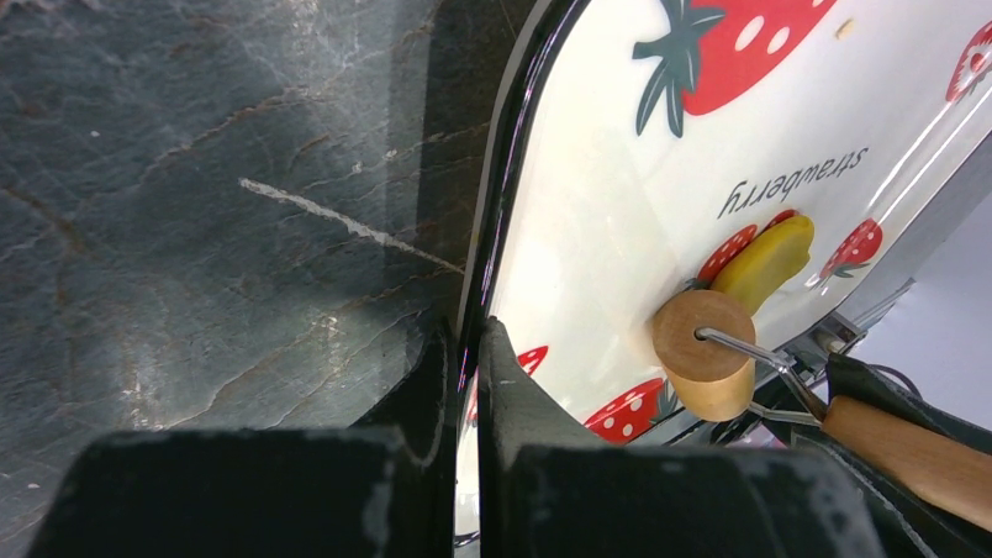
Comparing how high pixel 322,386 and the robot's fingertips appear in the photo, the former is lower.
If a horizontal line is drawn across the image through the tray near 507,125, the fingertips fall below it.
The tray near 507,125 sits 11 cm from the camera.
